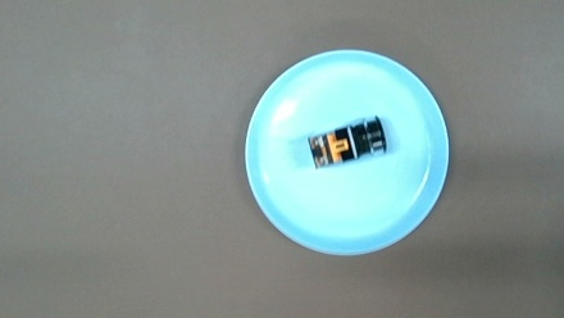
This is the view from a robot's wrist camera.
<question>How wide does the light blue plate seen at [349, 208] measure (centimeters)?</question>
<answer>Maybe 18.5 centimeters.</answer>
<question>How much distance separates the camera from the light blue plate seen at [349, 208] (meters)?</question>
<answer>It's about 0.476 meters away.</answer>
